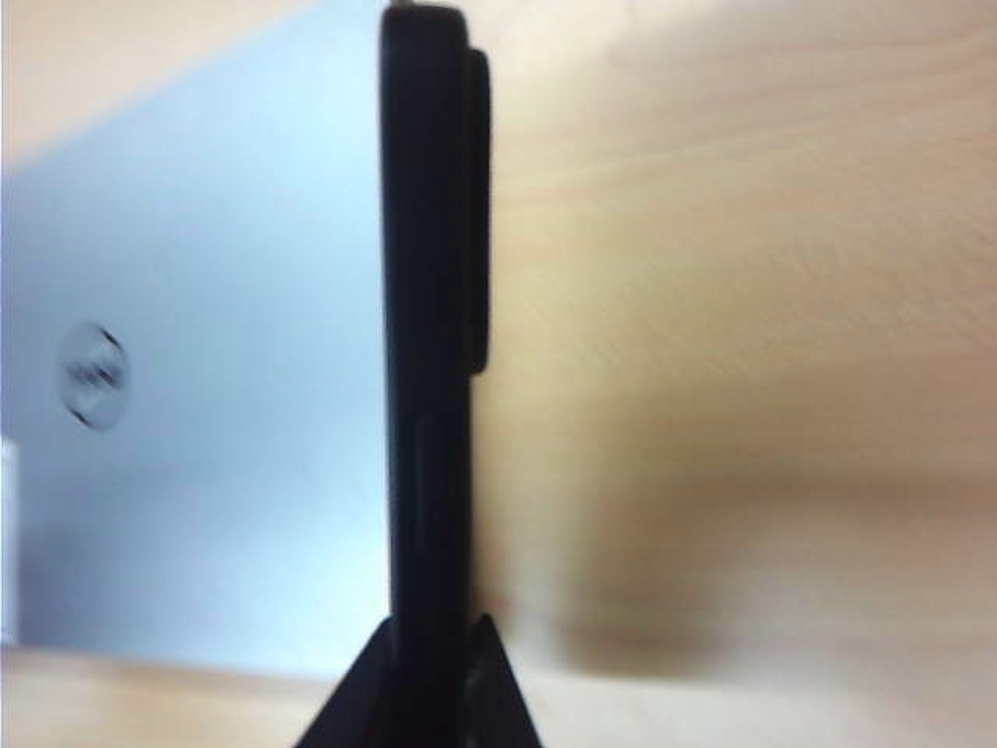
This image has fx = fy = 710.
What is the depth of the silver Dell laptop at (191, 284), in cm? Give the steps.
True size: about 22.0 cm
Endpoints: (188, 73), (197, 665)
Apparent size = sqrt((197 - 188)^2 + (665 - 73)^2) = 592 px
Depth = focal length * true size / apparent size = 710 * 22.0 / 592 = 26.4 cm
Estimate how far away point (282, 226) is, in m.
0.24
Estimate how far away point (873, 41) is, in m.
0.17
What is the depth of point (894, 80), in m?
0.17
